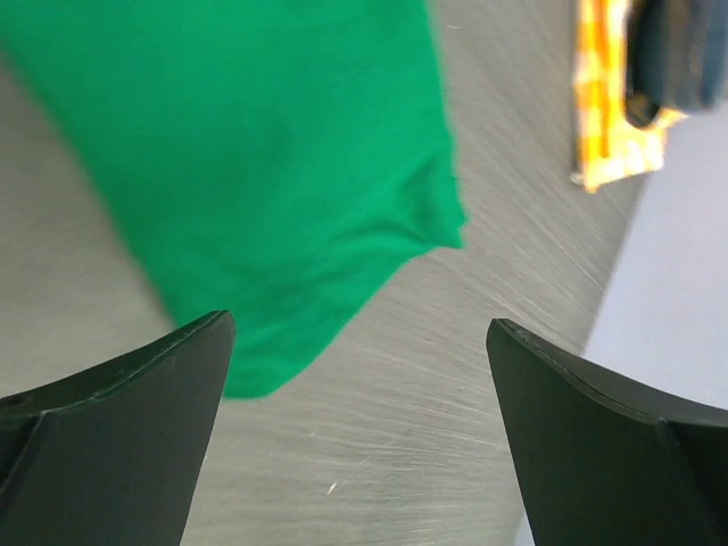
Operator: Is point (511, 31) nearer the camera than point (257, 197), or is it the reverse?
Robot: Point (257, 197).
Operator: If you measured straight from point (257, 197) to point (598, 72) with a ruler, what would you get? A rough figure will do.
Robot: About 0.38 m.
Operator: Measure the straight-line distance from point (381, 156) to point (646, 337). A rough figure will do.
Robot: About 0.50 m.
